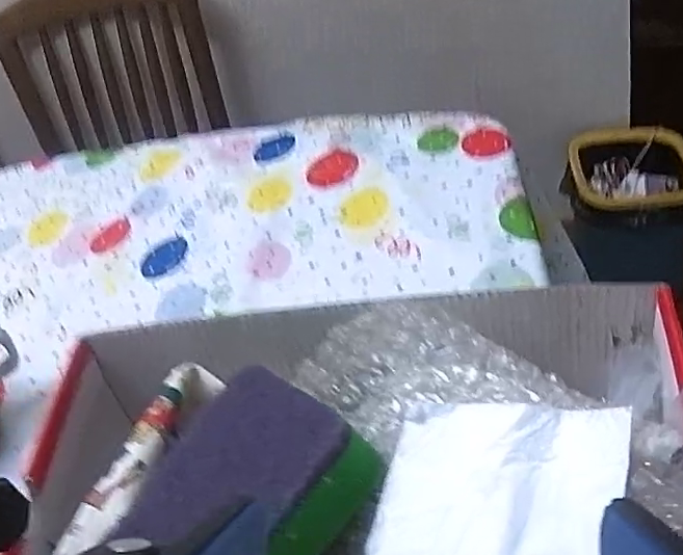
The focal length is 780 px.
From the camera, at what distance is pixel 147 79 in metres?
1.341

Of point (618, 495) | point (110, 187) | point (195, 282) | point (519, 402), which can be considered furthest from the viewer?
point (110, 187)

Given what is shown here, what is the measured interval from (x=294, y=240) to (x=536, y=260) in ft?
0.568

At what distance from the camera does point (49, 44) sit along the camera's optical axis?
132.3 centimetres

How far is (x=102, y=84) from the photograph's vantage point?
137.1 centimetres

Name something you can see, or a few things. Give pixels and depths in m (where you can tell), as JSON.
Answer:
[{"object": "wooden chair", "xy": [111, 57], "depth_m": 1.332}, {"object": "bin", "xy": [636, 202], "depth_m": 1.224}, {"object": "red-edged cardboard box", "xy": [464, 308]}, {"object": "purple-topped green sponge", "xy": [247, 464], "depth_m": 0.255}]

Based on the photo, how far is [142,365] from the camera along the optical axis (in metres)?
0.367

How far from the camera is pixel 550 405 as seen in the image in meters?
0.234

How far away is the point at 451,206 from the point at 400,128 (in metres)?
0.124

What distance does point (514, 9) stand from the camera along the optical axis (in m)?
1.252

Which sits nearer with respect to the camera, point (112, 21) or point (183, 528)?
point (183, 528)

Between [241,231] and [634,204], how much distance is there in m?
0.863

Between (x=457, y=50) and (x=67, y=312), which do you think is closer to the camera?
(x=67, y=312)

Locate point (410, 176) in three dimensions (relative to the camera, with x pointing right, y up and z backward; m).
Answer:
(0.051, 0.077, -0.585)

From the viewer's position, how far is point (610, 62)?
1.300 metres

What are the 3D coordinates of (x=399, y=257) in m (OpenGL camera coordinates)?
(0.039, 0.014, -0.517)

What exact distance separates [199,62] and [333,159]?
2.328ft

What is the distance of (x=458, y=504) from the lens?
0.754 ft
